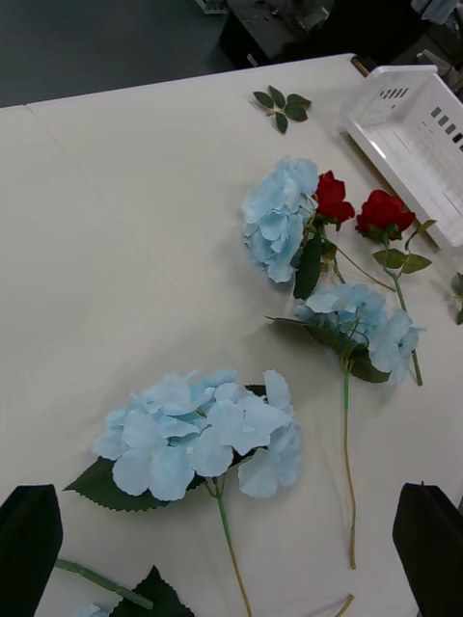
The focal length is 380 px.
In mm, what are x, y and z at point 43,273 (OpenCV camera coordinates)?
(-188, -36, 381)

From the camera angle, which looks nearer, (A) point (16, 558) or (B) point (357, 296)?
(A) point (16, 558)

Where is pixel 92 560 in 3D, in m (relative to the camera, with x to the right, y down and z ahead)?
(-0.109, 0.200, 0.297)

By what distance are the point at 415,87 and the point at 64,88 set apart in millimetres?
1352

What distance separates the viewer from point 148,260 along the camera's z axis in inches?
17.28

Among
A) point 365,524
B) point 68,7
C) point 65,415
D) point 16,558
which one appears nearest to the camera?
point 16,558

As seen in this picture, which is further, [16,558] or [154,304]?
[154,304]

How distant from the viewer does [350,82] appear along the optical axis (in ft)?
2.924

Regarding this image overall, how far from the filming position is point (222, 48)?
2164 millimetres

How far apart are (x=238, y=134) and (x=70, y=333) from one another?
1.419 feet

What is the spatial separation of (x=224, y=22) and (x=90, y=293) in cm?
257.1

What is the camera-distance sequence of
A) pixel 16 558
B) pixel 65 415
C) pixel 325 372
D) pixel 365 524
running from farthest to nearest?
pixel 325 372, pixel 365 524, pixel 65 415, pixel 16 558

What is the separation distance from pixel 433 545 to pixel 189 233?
0.435 m

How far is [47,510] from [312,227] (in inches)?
18.83

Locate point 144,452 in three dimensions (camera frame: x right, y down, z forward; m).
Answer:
(-0.065, 0.109, 0.286)

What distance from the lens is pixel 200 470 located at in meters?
0.273

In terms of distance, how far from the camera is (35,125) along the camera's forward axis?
1.493 feet

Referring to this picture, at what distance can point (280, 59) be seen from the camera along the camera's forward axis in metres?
2.033

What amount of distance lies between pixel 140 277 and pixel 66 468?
20.6 centimetres

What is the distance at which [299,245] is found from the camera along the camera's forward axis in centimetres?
46.3

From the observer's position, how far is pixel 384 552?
40.5 cm

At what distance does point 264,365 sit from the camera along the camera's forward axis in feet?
1.454
